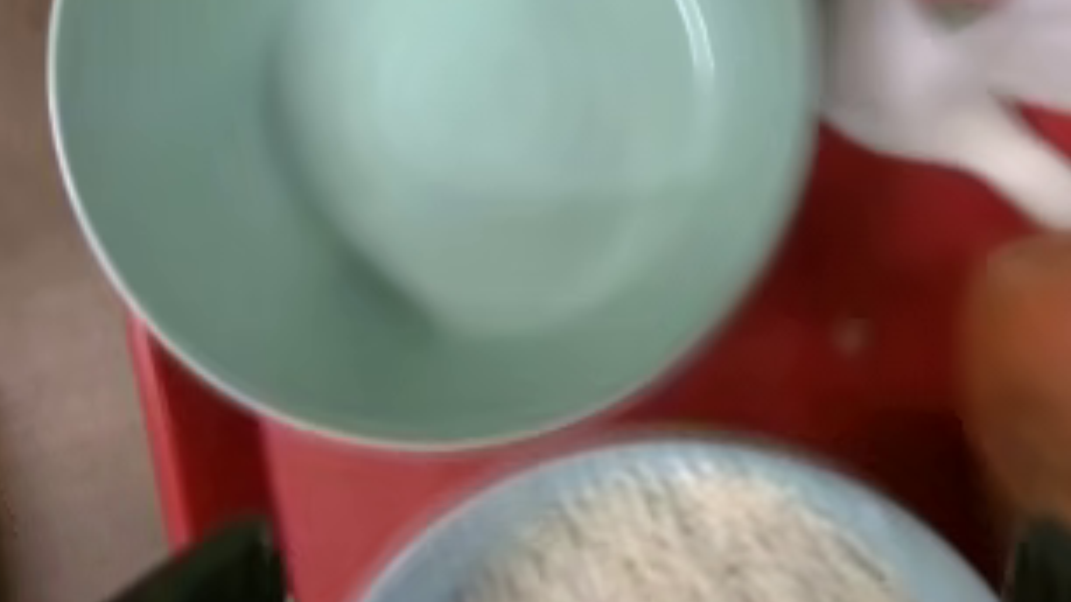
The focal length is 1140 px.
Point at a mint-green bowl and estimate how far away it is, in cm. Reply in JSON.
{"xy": [435, 5], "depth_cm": 21.7}
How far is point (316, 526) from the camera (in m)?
0.219
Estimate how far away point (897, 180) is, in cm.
21.4
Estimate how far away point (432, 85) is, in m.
0.217
